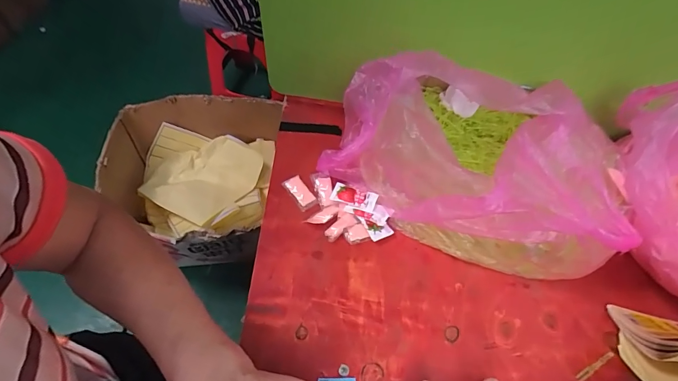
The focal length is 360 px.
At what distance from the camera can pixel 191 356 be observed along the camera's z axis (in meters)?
0.290

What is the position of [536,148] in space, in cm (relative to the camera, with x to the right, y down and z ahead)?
(21.1, -4.5, 37.8)

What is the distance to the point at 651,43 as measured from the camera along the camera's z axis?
13.48 inches

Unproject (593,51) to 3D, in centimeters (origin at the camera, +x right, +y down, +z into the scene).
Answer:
(24.6, -13.4, 34.0)

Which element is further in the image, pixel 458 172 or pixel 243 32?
pixel 243 32

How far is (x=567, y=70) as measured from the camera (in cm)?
36.9

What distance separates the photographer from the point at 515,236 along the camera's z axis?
1.198 feet

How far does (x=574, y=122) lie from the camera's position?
0.382m

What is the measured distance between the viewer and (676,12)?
1.014 ft

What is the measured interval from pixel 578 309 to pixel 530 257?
0.283ft

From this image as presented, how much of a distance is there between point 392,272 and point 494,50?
0.251 meters

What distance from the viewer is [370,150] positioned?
43.2cm

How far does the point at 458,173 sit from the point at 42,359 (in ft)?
1.177

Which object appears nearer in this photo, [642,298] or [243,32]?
[642,298]

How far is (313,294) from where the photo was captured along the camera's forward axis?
0.396 metres

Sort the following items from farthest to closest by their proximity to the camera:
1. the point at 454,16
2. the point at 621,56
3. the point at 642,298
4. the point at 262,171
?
1. the point at 262,171
2. the point at 642,298
3. the point at 621,56
4. the point at 454,16

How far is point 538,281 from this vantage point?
16.27 inches

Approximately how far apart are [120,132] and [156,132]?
0.389ft

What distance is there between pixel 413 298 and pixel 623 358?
23.1cm

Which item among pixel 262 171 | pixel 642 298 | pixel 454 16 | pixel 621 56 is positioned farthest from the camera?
pixel 262 171

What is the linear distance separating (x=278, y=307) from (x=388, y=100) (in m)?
0.258

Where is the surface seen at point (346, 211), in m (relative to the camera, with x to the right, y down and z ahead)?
(0.010, 0.026, 0.446)
